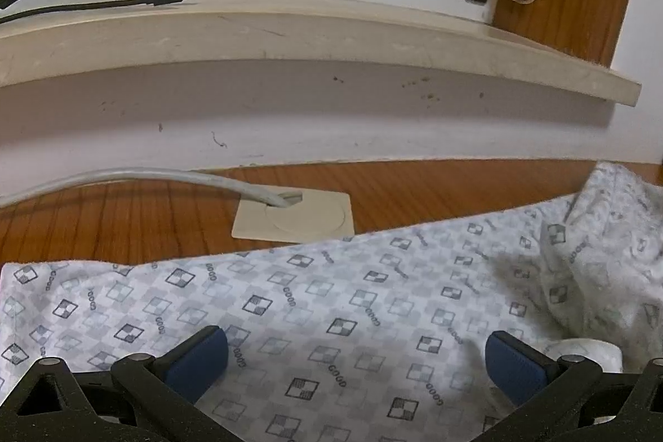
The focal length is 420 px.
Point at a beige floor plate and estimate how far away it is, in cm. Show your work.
Position in the image: (321, 217)
Edge pixels: (237, 211), (352, 219)
Size in the image = √((352 − 237)² + (219 − 211)²) = 115 px
Actual size ≈ 6.7 cm
Distance = focal length × actual size ÷ size in the image = 420 × 6.7 ÷ 115 = 24.5 cm
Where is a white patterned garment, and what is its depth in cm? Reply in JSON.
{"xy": [355, 339], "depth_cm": 16.3}
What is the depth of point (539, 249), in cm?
23.0
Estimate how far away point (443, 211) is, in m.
0.271
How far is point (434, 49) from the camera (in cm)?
23.3
